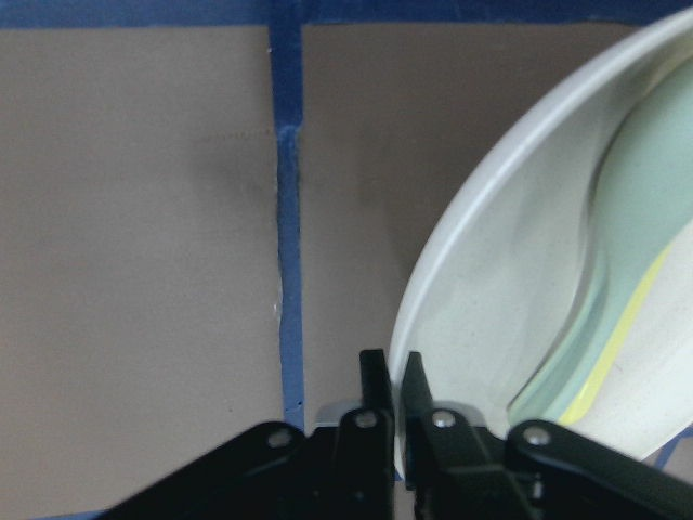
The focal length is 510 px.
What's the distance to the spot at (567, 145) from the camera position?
About 0.133 meters.

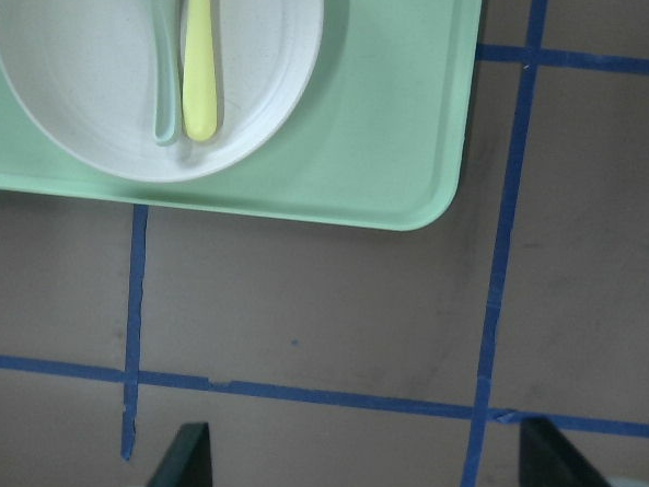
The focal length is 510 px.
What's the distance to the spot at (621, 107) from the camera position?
About 0.321 meters.

